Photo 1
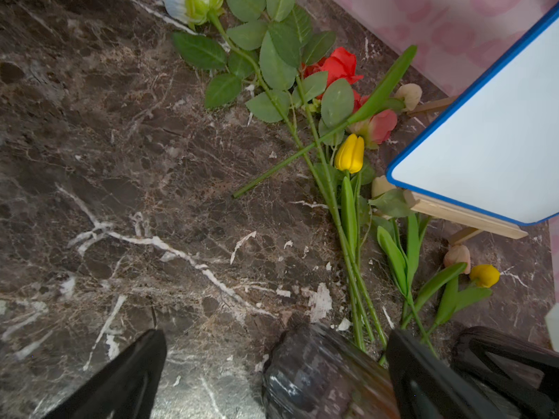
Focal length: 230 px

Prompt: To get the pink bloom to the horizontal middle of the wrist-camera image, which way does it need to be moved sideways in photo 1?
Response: Left

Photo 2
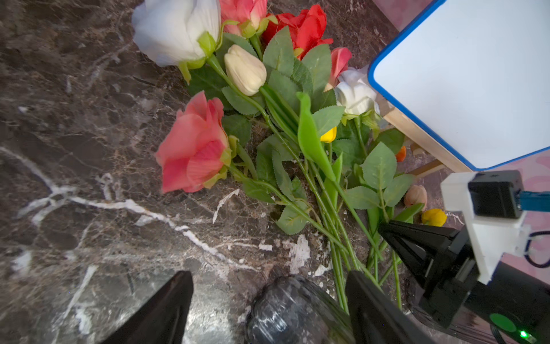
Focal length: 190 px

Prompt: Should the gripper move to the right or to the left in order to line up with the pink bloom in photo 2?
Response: Left

